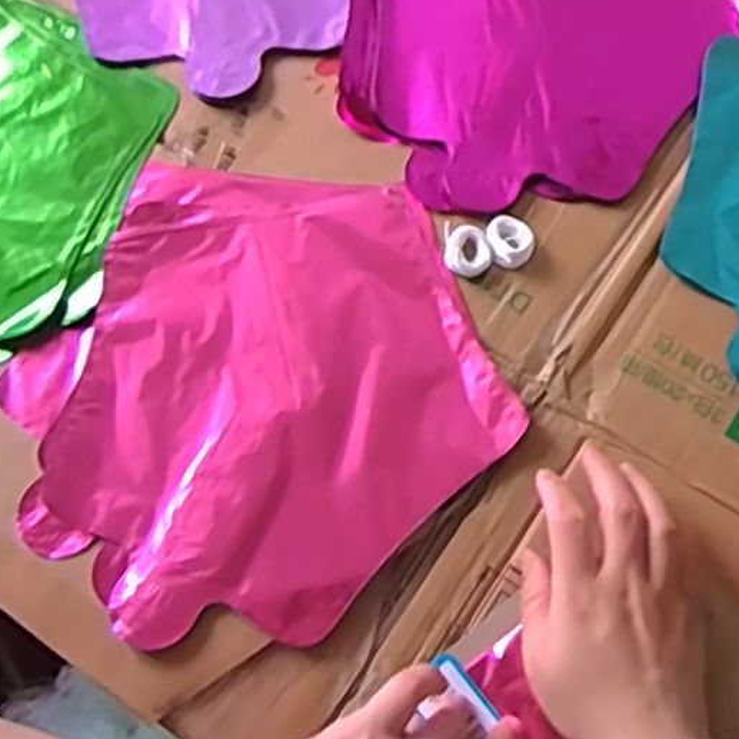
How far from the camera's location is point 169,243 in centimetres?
54.3

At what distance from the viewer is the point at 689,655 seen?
1.408ft

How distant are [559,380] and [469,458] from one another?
2.63 inches

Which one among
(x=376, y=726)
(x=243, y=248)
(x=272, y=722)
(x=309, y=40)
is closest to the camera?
(x=376, y=726)

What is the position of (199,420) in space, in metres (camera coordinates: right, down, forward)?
(-0.089, 0.027, 0.505)

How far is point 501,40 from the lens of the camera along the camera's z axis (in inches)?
23.09

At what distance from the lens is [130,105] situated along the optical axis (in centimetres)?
58.5

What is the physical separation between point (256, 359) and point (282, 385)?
21 millimetres

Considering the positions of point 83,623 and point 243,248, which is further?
point 243,248

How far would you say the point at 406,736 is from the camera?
396 mm

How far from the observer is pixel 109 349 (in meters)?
0.523

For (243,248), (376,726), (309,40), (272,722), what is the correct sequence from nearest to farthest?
(376,726), (272,722), (243,248), (309,40)

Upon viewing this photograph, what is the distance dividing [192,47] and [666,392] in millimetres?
356

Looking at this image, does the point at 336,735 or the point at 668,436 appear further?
the point at 668,436

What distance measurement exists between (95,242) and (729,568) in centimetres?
38.6

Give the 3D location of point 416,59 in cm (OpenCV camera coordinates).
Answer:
(2.9, -19.1, 58.2)

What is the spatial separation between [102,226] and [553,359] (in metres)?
0.267

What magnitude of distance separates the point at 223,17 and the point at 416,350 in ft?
0.848

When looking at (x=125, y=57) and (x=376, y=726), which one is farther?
(x=125, y=57)

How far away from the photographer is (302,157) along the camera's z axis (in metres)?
0.569

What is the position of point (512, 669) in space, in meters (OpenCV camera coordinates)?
(0.069, 0.144, 0.453)

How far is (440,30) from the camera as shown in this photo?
592 millimetres

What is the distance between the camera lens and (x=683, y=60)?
574 mm
